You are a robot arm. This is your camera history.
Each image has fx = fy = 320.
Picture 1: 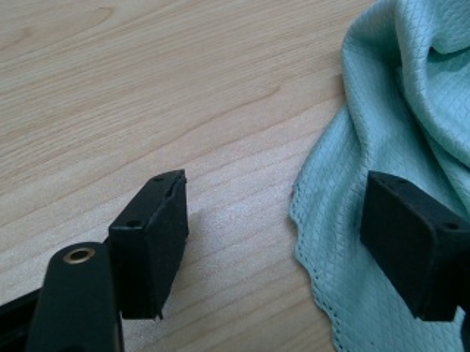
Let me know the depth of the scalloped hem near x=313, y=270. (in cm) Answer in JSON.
{"result_cm": 10.0}
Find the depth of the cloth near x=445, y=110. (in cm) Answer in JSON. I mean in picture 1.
{"result_cm": 9.9}
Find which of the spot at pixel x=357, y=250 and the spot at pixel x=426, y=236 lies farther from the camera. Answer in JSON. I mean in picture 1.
{"result": "spot at pixel x=357, y=250"}
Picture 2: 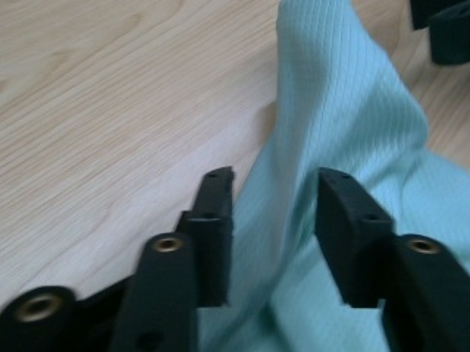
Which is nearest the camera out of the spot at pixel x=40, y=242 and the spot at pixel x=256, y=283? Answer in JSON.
{"result": "spot at pixel x=256, y=283"}
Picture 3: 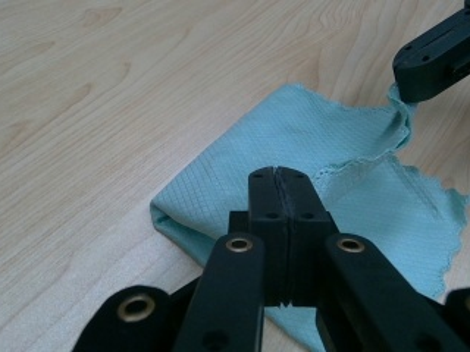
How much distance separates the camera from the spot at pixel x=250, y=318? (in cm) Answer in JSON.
{"result_cm": 5.1}
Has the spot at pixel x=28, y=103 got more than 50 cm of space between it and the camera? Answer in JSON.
{"result": false}
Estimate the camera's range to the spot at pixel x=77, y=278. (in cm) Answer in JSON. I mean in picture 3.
{"result_cm": 14.9}
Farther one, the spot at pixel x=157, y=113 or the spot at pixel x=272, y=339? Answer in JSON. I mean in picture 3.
{"result": "spot at pixel x=157, y=113"}
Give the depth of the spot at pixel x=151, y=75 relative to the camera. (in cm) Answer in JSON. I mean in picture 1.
{"result_cm": 14.7}
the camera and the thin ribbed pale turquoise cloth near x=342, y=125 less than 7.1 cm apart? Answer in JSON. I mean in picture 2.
{"result": false}
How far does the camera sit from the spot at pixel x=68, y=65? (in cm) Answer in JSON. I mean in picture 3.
{"result_cm": 23.1}
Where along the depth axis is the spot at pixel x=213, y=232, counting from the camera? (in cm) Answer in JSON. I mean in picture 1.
{"result_cm": 10.8}
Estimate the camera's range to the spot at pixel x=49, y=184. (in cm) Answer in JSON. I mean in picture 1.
{"result_cm": 11.9}
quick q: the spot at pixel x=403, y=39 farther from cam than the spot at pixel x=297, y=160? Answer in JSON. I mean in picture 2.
{"result": true}
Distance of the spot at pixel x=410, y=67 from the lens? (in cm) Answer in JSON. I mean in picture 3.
{"result_cm": 13.7}
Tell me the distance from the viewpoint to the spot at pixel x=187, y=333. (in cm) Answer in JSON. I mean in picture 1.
{"result_cm": 9.2}
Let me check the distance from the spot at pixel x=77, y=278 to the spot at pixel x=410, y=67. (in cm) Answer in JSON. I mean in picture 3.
{"result_cm": 17.8}
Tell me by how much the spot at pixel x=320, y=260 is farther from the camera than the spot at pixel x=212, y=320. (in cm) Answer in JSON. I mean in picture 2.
{"result_cm": 2.0}
